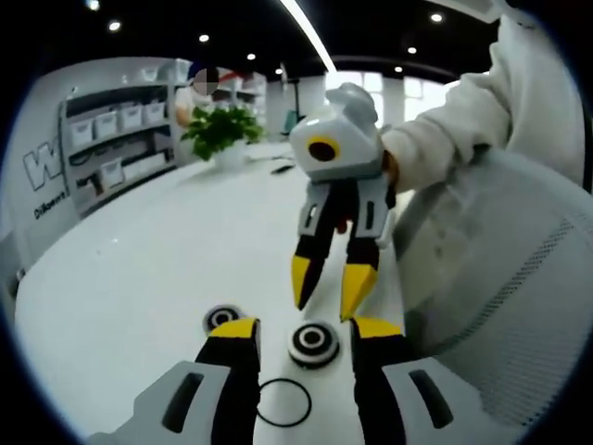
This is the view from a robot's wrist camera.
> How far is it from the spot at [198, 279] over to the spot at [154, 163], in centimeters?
Estimated: 260 centimeters.
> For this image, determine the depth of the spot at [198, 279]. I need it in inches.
Somewhere near 9 inches.
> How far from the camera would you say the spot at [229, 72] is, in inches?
Approximately 115 inches.
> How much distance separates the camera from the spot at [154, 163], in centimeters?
191 centimeters, roughly.
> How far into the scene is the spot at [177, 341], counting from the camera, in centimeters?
Depth: 14 centimeters.
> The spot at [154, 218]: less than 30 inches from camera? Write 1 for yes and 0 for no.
1
